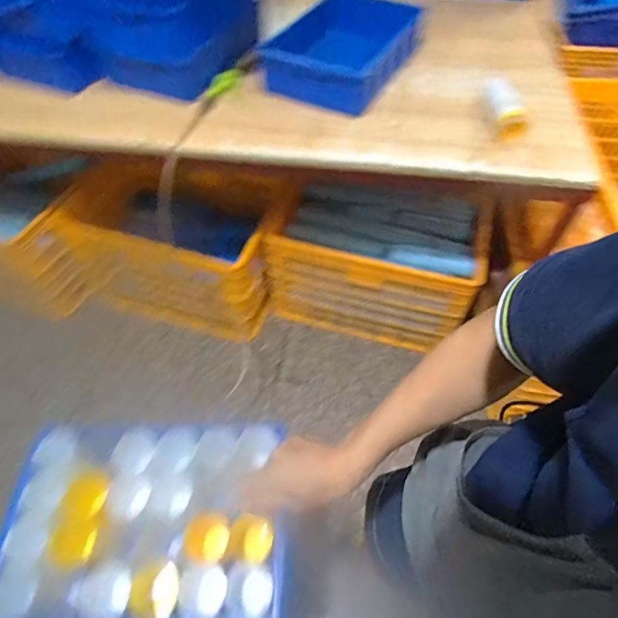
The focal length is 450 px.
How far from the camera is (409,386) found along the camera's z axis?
427 mm

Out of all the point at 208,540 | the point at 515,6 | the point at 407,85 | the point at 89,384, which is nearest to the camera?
the point at 208,540

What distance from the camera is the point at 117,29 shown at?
1.023 meters

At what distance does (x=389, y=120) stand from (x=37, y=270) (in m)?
1.238

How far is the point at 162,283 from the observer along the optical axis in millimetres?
1473

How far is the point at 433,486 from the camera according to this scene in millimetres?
513

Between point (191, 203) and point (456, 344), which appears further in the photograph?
point (191, 203)

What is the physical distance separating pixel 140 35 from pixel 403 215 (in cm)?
84.5

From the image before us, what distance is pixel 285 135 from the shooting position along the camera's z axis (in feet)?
3.277

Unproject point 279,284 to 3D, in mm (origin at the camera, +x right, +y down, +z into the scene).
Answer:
(-95, -78, 1452)

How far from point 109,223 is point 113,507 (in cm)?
122.4

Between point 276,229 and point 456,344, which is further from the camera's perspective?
point 276,229

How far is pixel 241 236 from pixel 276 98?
0.645 metres

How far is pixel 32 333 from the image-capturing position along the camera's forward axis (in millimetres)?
1523

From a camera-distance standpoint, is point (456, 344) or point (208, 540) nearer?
point (456, 344)

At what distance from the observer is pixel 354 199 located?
1.448 metres

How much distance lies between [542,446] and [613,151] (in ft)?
3.974

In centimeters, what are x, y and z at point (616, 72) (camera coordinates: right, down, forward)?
(82.3, -63.5, 121.1)

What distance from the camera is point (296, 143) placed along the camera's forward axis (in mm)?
987

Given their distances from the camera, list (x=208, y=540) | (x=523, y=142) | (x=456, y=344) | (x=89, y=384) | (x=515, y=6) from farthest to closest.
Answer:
(x=89, y=384), (x=515, y=6), (x=523, y=142), (x=208, y=540), (x=456, y=344)

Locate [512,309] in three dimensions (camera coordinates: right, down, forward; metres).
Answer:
(0.128, 0.001, 0.285)

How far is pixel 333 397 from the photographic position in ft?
4.704

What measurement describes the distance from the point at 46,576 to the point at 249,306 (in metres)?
0.964
